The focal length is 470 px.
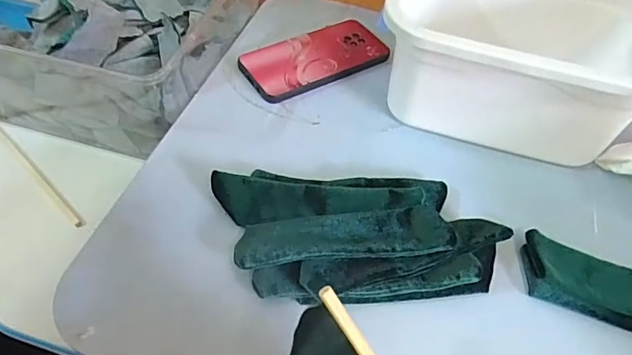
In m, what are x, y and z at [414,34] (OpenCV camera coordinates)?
(0.081, -0.118, 0.388)

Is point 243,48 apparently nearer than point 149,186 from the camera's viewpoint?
No

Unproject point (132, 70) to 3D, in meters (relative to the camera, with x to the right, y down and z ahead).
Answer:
(-0.195, -0.113, 0.501)

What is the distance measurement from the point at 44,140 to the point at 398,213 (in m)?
0.392

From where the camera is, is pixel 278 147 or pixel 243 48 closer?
pixel 278 147

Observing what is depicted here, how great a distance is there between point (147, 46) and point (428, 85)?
29.7cm

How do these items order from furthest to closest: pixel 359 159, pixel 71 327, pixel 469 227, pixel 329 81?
pixel 329 81
pixel 359 159
pixel 469 227
pixel 71 327

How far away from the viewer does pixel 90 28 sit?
0.470m

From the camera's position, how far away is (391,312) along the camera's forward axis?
36.6 centimetres

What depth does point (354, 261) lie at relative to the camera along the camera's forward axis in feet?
1.199

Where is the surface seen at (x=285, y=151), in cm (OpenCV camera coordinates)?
(-2.9, -2.6, 45.5)

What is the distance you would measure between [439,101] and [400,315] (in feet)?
0.668

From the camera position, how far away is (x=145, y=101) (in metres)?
0.474

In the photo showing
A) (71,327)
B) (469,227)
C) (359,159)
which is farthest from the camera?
(359,159)

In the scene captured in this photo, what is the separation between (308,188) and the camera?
0.400 m

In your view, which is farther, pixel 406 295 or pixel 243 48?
pixel 243 48

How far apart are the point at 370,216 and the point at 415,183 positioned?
5.7 cm

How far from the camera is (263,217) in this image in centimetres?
39.0

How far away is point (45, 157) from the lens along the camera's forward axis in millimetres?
501

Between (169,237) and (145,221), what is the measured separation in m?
0.024

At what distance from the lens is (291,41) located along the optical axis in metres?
0.531

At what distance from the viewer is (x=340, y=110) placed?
48.9cm

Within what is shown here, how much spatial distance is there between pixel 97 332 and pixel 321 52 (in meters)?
0.351
